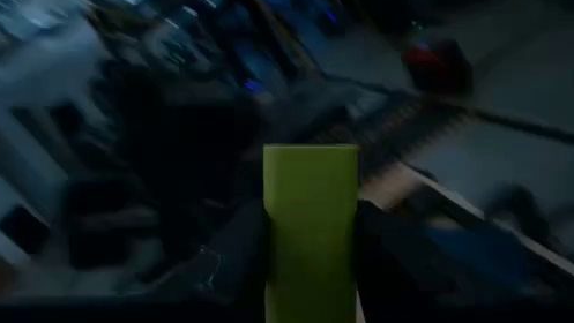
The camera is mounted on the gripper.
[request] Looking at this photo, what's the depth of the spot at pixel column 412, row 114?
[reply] 2.89 m
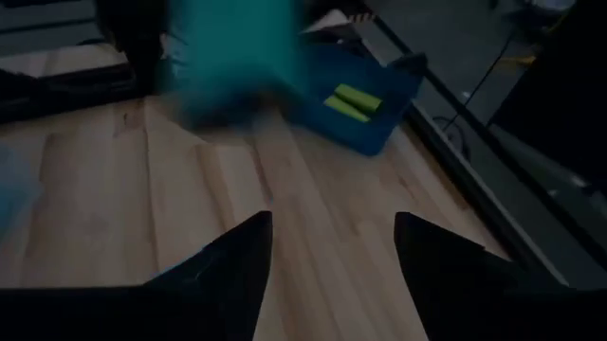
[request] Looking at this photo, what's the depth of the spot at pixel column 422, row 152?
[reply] 0.45 m
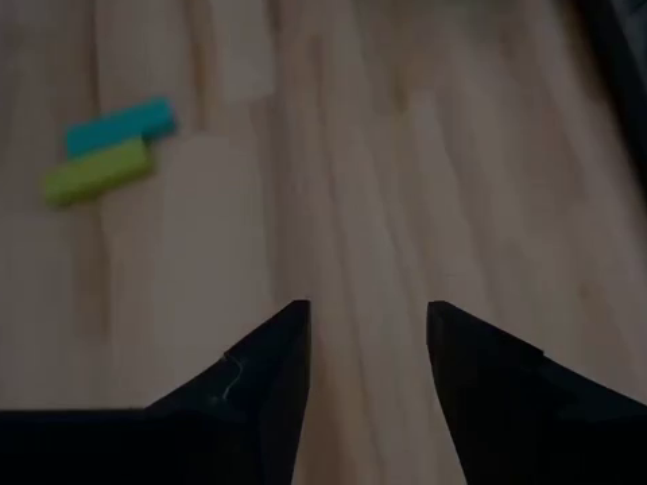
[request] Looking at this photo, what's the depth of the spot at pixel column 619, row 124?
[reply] 0.33 m
